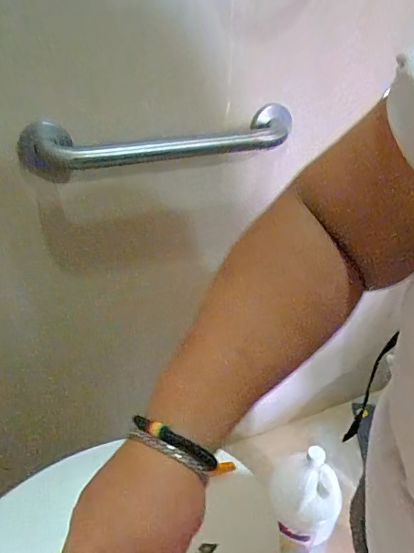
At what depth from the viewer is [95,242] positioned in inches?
31.97

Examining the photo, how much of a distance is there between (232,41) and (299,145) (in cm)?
25.1

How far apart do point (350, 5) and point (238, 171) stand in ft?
1.088

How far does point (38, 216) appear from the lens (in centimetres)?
71.4

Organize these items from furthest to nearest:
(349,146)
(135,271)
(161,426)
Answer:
(135,271) → (349,146) → (161,426)

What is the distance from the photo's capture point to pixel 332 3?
2.322 ft

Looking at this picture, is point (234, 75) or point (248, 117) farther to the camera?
point (248, 117)

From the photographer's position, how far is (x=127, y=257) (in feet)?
2.868

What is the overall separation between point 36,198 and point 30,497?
1.476 feet

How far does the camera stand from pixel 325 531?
0.894 metres

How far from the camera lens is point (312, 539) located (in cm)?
88.3

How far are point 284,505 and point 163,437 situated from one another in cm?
77.9

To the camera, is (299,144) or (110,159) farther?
(299,144)

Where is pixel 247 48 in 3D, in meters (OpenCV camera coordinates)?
(0.061, -0.346, 0.654)

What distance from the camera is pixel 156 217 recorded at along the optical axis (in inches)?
31.55

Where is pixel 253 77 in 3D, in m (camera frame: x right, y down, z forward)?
(0.079, -0.338, 0.734)

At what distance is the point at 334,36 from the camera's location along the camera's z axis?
0.773 meters

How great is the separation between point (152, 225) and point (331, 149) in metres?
0.554

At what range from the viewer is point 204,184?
0.782 meters

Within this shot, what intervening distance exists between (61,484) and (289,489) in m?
0.482

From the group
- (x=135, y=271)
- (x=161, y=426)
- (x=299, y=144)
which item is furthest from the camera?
(x=135, y=271)

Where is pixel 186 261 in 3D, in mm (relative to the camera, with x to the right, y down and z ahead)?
(-45, -33, 949)

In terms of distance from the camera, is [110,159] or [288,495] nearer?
[110,159]
